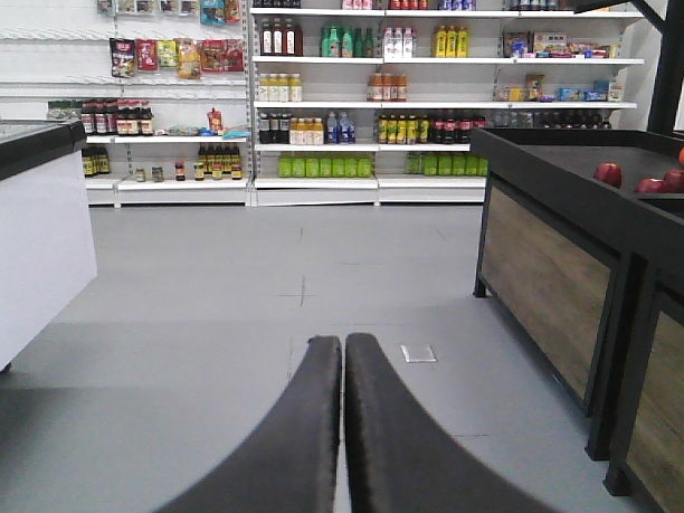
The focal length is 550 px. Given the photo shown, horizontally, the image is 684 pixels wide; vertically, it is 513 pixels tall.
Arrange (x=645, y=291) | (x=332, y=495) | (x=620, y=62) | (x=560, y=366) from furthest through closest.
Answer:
(x=620, y=62)
(x=560, y=366)
(x=645, y=291)
(x=332, y=495)

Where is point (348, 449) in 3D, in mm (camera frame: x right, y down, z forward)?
(1, 38, 112)

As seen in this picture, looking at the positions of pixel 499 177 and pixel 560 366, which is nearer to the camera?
pixel 560 366

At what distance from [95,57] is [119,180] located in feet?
2.864

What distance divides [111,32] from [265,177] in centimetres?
143.7

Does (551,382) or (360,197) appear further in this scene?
(360,197)

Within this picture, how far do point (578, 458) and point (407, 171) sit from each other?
2.908 m

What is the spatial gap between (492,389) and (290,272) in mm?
1255

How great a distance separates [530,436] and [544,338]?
1.071ft

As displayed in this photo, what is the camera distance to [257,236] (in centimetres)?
327.0

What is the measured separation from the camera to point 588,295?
149.3 cm

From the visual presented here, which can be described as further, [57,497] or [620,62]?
[620,62]

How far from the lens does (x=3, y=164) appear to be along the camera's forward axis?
1.274 metres

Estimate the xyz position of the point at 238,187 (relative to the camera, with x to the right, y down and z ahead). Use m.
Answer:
(-0.722, -0.484, 3.835)

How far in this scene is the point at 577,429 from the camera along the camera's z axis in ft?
5.293

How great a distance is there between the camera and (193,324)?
220.9 cm

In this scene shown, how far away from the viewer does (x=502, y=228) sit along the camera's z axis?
6.979ft

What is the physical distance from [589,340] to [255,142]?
3035mm

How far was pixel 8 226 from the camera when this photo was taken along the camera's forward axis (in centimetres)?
130.0

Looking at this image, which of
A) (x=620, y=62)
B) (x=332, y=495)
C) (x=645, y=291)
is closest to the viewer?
(x=332, y=495)

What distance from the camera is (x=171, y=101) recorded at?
3.968 m

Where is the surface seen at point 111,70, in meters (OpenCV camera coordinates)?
(-1.634, -1.317, 3.891)

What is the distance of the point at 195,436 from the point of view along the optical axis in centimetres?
158.7
